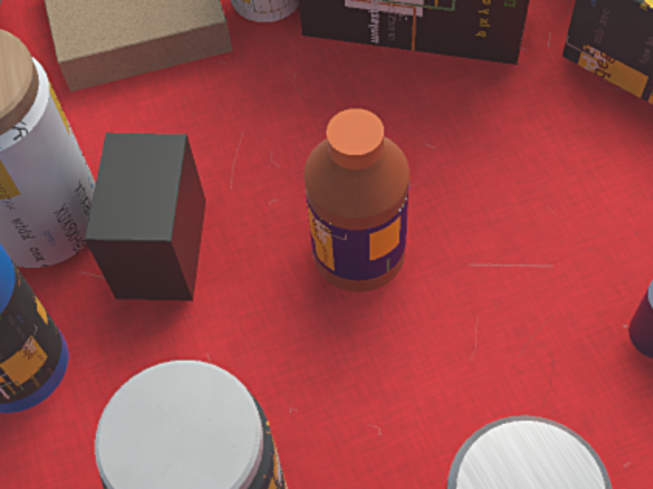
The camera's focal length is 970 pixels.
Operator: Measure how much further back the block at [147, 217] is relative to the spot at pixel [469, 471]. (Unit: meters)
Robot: about 0.12 m
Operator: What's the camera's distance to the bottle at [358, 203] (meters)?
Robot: about 0.52 m
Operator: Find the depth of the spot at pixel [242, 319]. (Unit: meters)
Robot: about 0.60 m
